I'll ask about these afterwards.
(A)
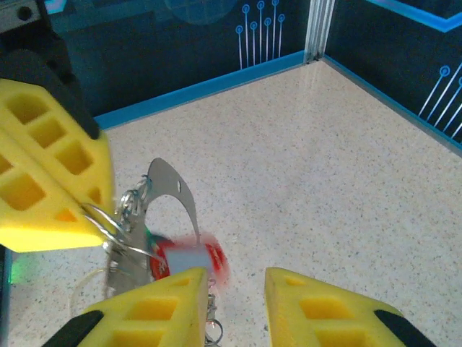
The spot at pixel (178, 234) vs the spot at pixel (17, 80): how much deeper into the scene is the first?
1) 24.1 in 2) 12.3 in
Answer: 2) 12.3 in
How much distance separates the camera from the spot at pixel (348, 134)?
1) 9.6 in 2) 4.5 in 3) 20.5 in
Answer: 3) 20.5 in
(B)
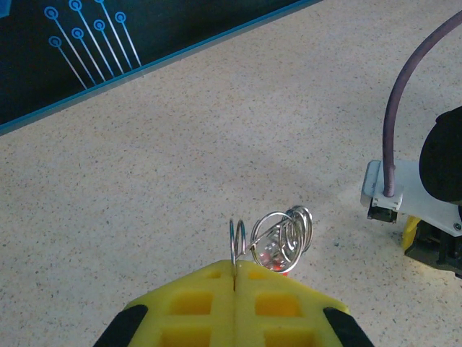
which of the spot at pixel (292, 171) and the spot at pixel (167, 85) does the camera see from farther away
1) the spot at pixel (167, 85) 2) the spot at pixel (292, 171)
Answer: 1) the spot at pixel (167, 85)
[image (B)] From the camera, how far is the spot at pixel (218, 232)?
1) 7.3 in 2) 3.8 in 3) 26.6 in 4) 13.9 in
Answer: 4) 13.9 in
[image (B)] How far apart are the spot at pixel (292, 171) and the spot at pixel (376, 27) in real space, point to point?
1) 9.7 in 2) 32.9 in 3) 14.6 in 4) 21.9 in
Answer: 3) 14.6 in
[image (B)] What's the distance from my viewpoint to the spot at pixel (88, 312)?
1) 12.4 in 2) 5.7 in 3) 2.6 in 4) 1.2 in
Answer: 1) 12.4 in
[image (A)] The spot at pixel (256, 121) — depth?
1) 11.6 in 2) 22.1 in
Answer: 2) 22.1 in
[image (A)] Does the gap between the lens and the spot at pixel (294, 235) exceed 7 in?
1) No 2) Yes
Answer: 2) Yes
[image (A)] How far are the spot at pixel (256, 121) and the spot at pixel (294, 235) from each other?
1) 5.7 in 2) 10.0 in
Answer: 2) 10.0 in
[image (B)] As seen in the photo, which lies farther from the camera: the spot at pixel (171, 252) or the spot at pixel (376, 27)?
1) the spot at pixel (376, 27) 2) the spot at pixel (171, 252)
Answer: 1) the spot at pixel (376, 27)
